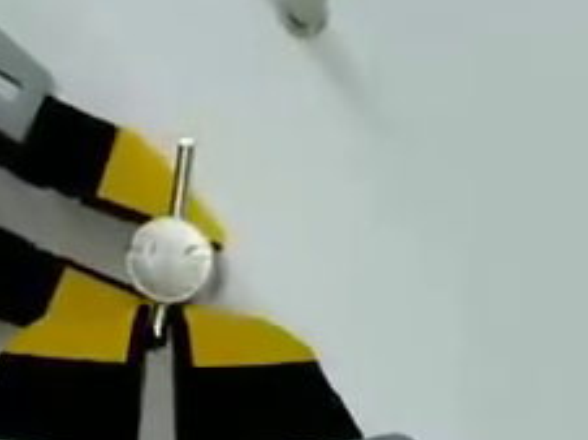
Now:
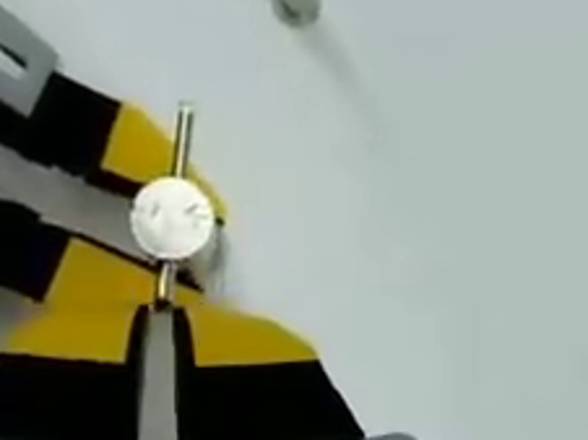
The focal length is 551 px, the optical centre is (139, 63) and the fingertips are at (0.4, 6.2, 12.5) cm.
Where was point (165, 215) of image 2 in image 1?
[162, 256]
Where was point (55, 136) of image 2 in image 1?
[50, 161]
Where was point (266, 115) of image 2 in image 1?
[270, 131]
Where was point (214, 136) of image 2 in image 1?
[215, 154]
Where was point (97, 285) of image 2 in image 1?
[96, 295]
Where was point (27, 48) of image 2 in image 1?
[21, 70]
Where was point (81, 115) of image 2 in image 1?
[77, 141]
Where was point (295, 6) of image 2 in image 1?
[302, 17]
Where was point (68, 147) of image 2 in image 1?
[64, 172]
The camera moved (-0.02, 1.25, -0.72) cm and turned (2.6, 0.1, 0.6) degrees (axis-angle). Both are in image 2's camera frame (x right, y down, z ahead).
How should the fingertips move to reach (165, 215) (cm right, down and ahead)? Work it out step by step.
In image 1: (162, 256)
Lens distortion: small
Corrected for the turn = (162, 256) rotated by (-2.6, -0.1, -0.6) degrees = (164, 284)
Disparity in y = 284 - 215 = 69 px
Pixels from centre = 284 - 63 = 221 px
Depth = (focal length · move down - pixels from centre · move ahead) / disparity = (551 · 1.25 - 221 · (-0.72)) / 69 = (688.75 - (-159.12)) / 69 = 847.87 / 69 = 12.3 cm
Right of the camera = (x - centre x) · depth / focal length = (165 - 139) · 12.3 / 551 = 0.6 cm
Down from the camera = (y - centre y) · depth / focal length = (215 - 63) · 12.3 / 551 = 3.4 cm
Offset = (right, down, depth) - fingertips = (0.6, 3.4, 12.3) - (0.4, 6.2, 12.5) = (0.2, -2.8, -0.2) cm
Between the fingers? no
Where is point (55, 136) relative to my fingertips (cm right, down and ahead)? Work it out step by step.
In image 1: (50, 161)
Lens distortion: small
Corrected for the turn = (50, 161) rotated by (-2.6, -0.1, -0.6) degrees = (49, 188)
Disparity in y = 188 - 136 = 52 px
Pixels from centre = 188 - 63 = 125 px
Depth = (focal length · move down - pixels from centre · move ahead) / disparity = (551 · 1.25 - 125 · (-0.72)) / 52 = (688.75 - (-90)) / 52 = 778.75 / 52 = 15.0 cm
Right of the camera = (x - centre x) · depth / focal length = (55 - 139) · 15.0 / 551 = -2.3 cm
Down from the camera = (y - centre y) · depth / focal length = (136 - 63) · 15.0 / 551 = 2.0 cm
Offset = (right, down, depth) - fingertips = (-2.3, 2.0, 15.0) - (0.4, 6.2, 12.5) = (-2.7, -4.2, 2.5) cm
Between the fingers? no
